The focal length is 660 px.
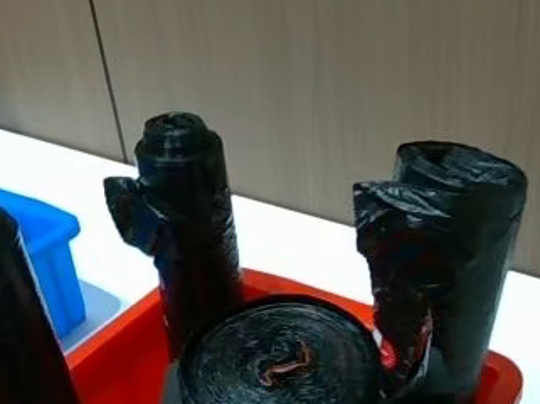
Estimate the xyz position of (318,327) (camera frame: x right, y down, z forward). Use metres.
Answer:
(0.012, 0.029, 0.157)

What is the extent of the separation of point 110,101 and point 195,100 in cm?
11.8

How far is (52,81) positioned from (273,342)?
590 mm

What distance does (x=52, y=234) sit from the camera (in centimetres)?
41.0

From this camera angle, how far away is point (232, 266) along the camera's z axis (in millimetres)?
304

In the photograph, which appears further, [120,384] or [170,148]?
[120,384]

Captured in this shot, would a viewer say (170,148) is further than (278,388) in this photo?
Yes

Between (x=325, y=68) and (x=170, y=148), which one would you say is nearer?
(x=170, y=148)

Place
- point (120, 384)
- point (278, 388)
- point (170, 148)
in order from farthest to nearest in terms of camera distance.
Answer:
point (120, 384) > point (170, 148) > point (278, 388)

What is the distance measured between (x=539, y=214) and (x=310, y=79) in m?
0.182

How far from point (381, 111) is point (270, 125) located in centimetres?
10.3

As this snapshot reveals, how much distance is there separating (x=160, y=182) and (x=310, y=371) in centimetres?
14.7

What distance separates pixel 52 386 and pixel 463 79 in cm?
29.4

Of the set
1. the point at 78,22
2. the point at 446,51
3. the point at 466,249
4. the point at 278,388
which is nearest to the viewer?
the point at 278,388

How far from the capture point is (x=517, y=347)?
37.9cm

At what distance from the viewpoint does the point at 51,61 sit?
0.664 meters

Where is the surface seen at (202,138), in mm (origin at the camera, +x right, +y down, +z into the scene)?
(-28, -26, 277)

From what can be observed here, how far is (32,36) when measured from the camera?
66.5cm

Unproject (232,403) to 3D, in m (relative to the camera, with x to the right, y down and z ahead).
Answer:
(-0.008, 0.043, 0.144)

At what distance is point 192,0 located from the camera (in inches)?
20.20

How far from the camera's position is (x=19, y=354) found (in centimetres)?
22.0

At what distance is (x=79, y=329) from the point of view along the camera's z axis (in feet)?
1.430

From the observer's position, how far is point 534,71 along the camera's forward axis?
0.374m
